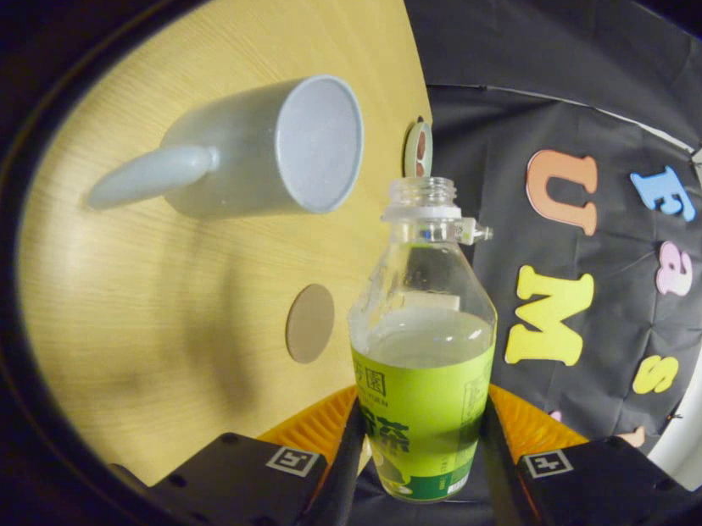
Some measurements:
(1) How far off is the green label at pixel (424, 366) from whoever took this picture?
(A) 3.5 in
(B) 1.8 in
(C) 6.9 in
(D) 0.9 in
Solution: (A)
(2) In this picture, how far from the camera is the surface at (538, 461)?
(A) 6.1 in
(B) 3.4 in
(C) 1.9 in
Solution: (C)
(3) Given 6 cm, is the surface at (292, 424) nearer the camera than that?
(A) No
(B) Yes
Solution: (A)
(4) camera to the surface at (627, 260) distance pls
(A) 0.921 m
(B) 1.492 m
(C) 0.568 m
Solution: (C)
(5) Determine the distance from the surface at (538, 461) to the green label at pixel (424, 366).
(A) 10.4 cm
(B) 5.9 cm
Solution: (B)
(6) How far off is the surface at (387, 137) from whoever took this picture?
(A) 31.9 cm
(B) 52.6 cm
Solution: (B)
